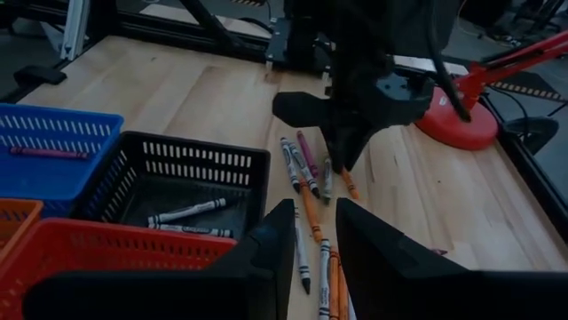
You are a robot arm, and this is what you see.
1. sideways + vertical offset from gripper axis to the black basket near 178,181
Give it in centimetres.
left: 13.3 cm, down: 8.0 cm
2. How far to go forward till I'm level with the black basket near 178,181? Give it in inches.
about 7.9 in
